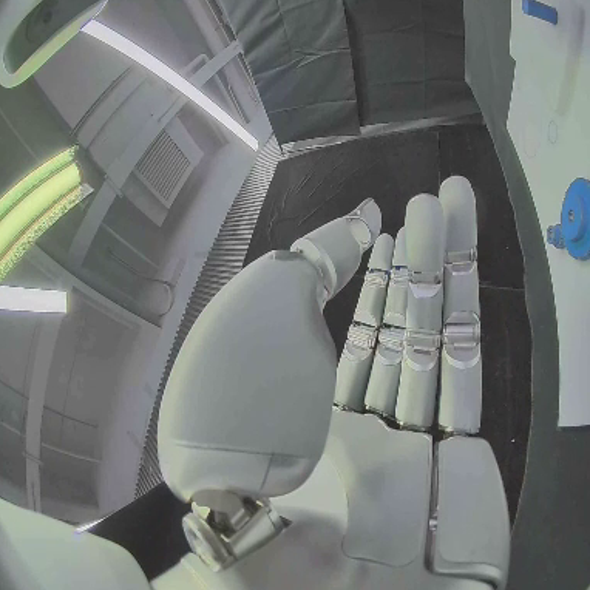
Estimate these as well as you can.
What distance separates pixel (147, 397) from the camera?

126.2 cm

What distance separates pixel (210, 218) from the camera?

168.3 cm

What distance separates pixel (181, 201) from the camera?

182.2 cm

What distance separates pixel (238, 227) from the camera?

139.6 cm

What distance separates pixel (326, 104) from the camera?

106.6 cm

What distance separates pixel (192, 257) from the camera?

156.1 cm

